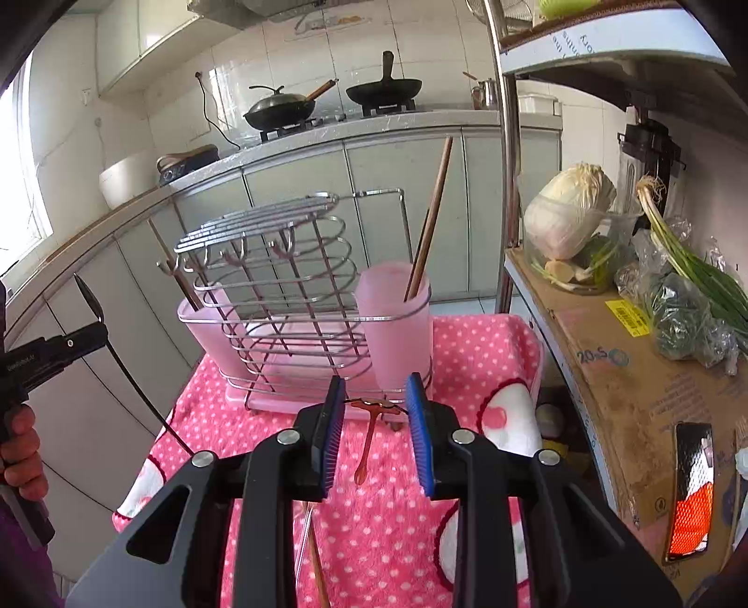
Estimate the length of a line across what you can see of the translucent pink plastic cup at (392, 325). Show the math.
Physical span ~ 5.4 cm
Endpoints: (364, 333), (429, 316)
Span in the image = sqrt((429 - 364)**2 + (333 - 316)**2) = 67 px
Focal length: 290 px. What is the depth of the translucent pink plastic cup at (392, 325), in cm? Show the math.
Depth = focal length * physical span / span in the image = 290 * 5.4 / 67 = 23.4 cm
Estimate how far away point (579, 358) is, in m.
0.288
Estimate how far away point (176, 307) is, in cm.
98.4
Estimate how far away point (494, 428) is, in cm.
27.7
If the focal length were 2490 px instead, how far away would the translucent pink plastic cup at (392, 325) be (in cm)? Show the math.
Depth = focal length * physical span / span in the image = 2490 * 5.4 / 67 = 200.7 cm
